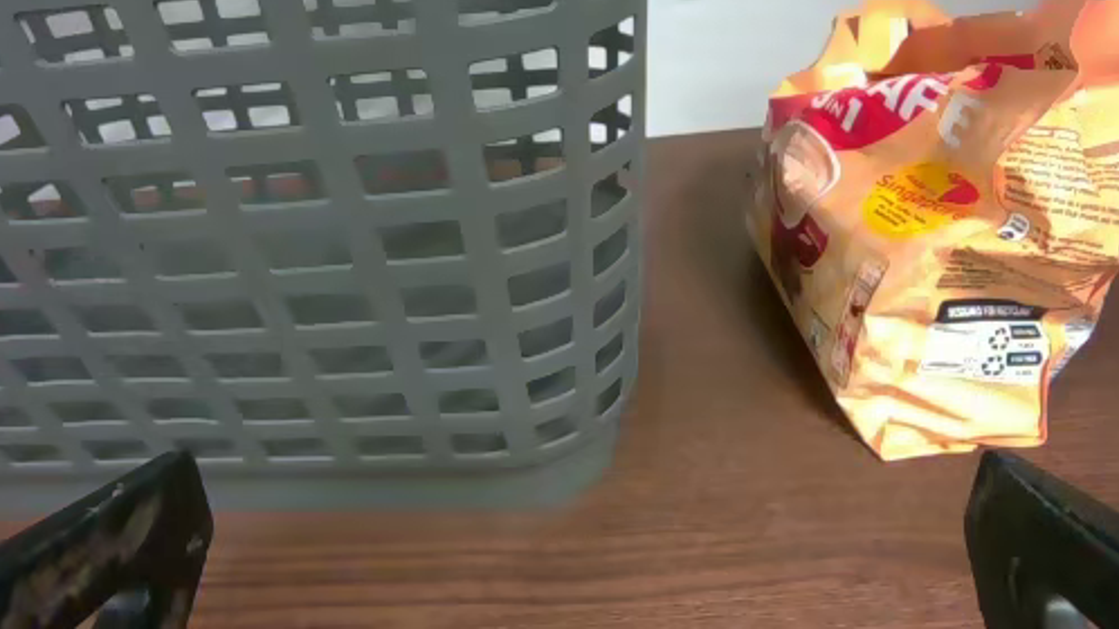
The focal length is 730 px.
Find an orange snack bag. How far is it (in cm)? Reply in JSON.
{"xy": [951, 225], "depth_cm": 27.1}
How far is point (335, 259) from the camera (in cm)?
21.4
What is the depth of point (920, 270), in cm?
27.6
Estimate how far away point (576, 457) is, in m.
0.283
